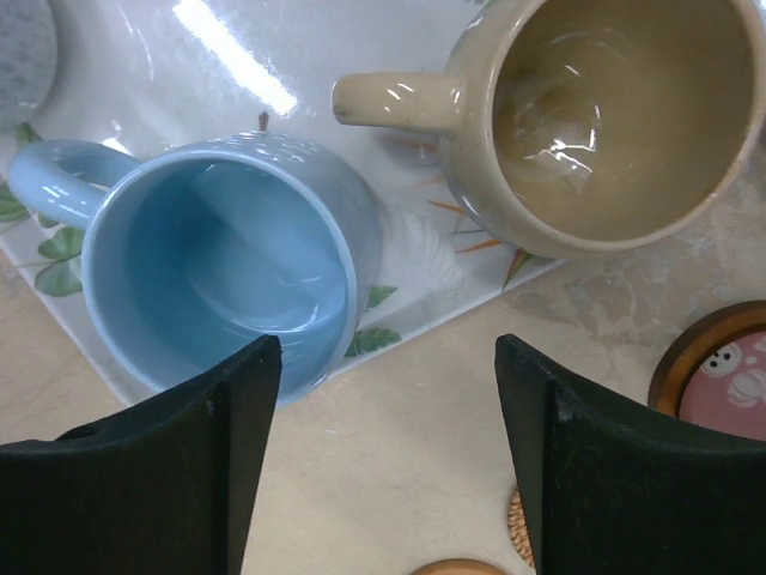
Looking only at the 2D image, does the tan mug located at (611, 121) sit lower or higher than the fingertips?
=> higher
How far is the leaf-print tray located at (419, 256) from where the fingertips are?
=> 95 mm
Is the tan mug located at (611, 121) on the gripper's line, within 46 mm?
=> nope
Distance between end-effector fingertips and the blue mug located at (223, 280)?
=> 117 mm
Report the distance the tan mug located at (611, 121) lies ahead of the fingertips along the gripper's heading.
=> 100 mm
